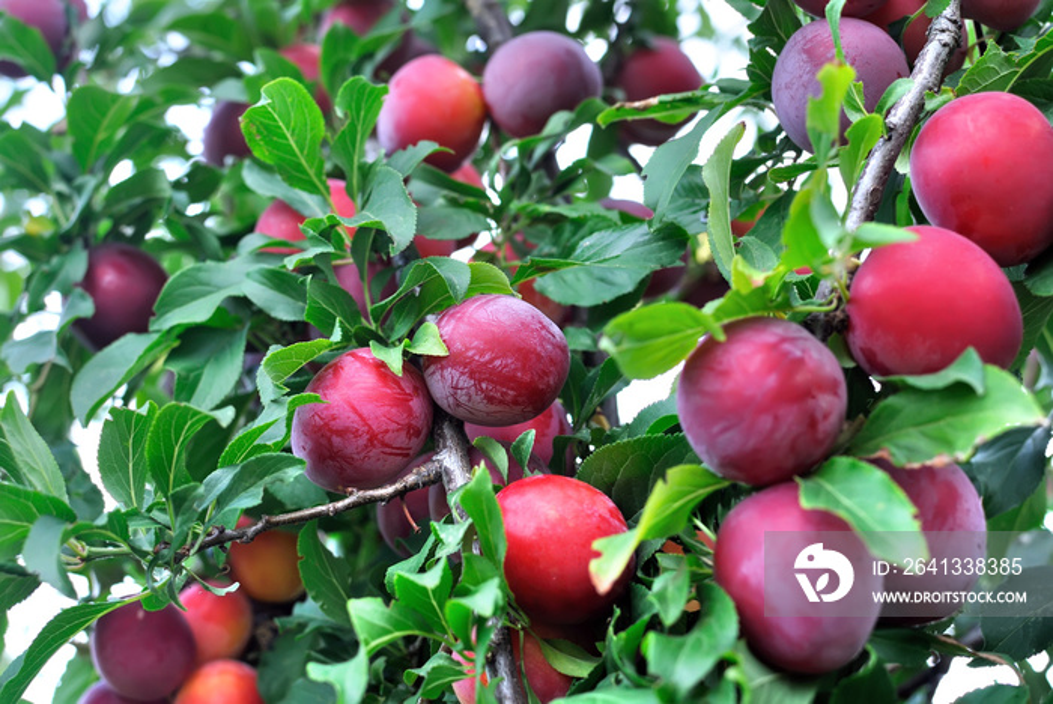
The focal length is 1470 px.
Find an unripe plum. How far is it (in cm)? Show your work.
Pixel: (749, 582)
Edge pixels: (746, 498), (838, 667)
Apparent size = √((838 - 746)² + (667 - 498)²) = 192 px
Real size ≈ 5.1 cm
Distance from the camera = focal length · real size / apparent size = 1470 · 5.1 / 192 = 39.0 cm
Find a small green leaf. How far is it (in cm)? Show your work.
Pixel: (867, 507)
Edge pixels: (819, 470), (927, 551)
Apparent size = √((927 - 819)² + (551 - 470)²) = 135 px
Real size ≈ 3.4 cm
Distance from the camera = focal length · real size / apparent size = 1470 · 3.4 / 135 = 37.0 cm
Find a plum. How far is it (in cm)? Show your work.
Pixel: (930, 310)
Edge pixels: (847, 312), (1016, 300)
Apparent size = √((1016 - 847)² + (312 - 300)²) = 169 px
Real size ≈ 4.6 cm
Distance from the camera = focal length · real size / apparent size = 1470 · 4.6 / 169 = 40.0 cm
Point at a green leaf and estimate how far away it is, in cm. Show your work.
Pixel: (945, 420)
Edge pixels: (849, 444), (1034, 399)
Apparent size = √((1034 - 849)² + (444 - 399)²) = 190 px
Real size ≈ 5.0 cm
Distance from the camera = focal length · real size / apparent size = 1470 · 5.0 / 190 = 38.7 cm
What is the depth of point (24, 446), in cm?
47.8
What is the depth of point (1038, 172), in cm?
43.4
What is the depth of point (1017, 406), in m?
0.370
